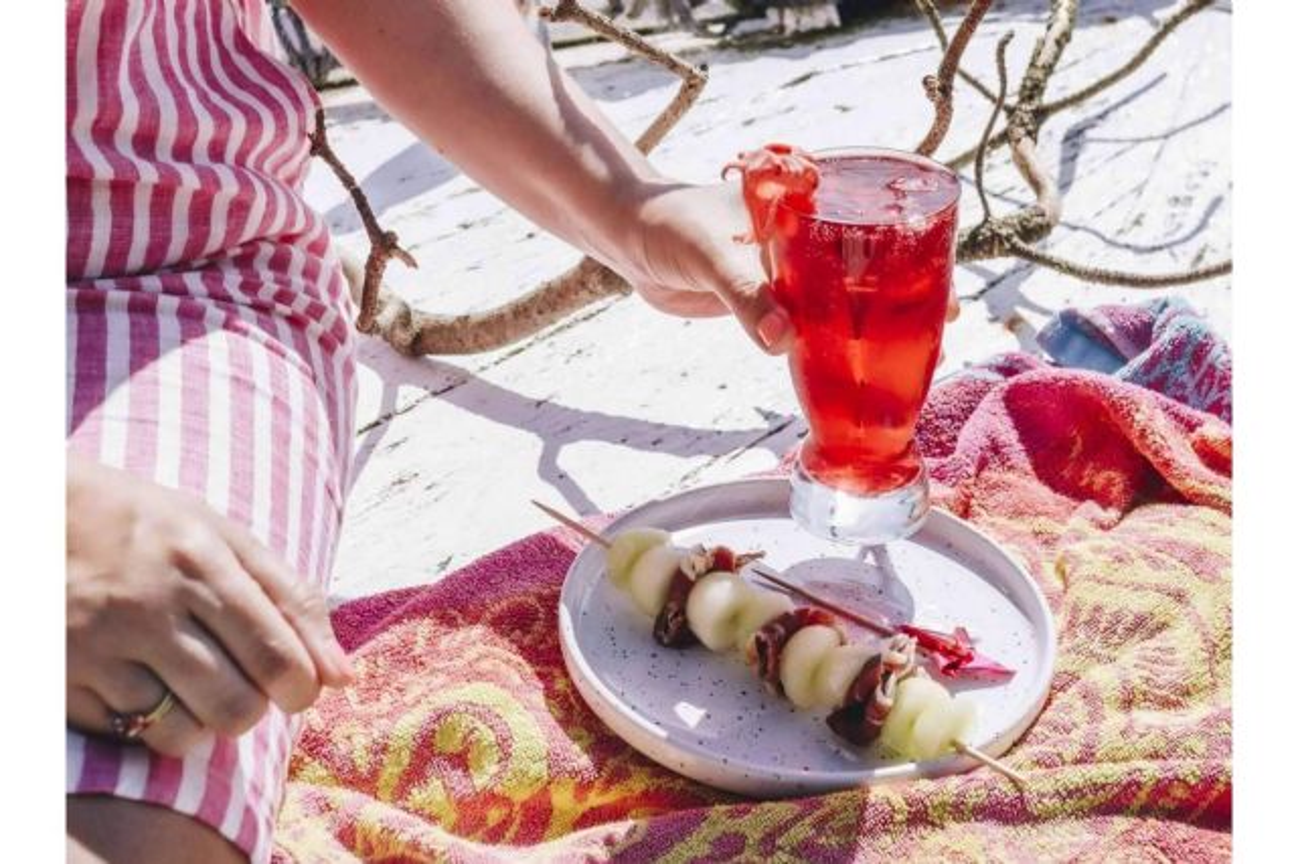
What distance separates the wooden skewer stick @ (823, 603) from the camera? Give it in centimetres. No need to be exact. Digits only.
95
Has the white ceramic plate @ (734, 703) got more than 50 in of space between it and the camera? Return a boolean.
False
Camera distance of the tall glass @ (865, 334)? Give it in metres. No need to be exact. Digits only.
0.89
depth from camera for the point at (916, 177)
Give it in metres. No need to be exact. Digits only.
0.89
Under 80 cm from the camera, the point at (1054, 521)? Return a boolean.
False
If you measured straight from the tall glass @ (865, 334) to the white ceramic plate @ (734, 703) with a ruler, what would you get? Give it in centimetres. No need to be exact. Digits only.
16
